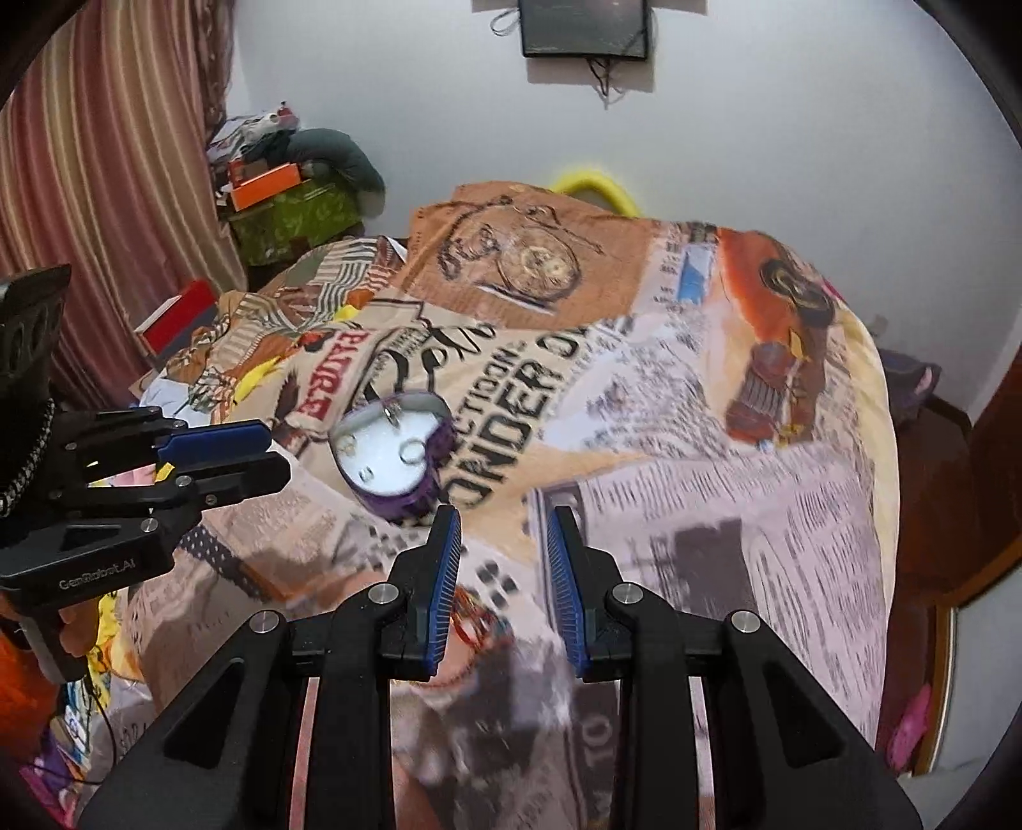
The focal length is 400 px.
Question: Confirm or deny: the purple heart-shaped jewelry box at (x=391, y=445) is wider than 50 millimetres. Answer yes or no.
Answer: yes

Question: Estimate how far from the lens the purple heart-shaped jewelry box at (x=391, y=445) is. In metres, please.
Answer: 0.302 metres

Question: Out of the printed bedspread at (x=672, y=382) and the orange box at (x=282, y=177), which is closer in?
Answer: the printed bedspread

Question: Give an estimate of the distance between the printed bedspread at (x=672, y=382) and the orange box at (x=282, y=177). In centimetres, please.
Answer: 153.3 centimetres

